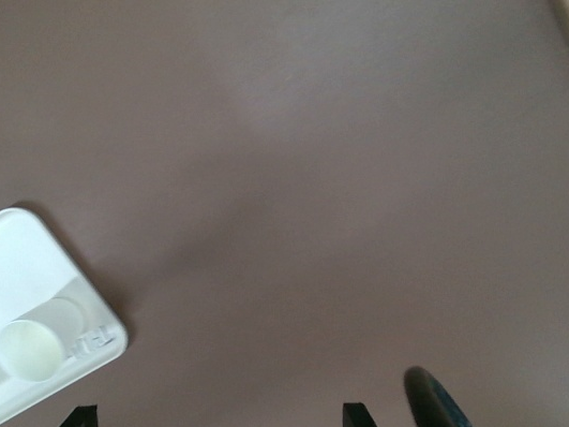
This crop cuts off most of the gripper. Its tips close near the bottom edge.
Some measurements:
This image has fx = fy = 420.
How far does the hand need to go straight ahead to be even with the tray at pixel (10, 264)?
34 cm
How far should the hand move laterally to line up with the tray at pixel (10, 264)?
27 cm left
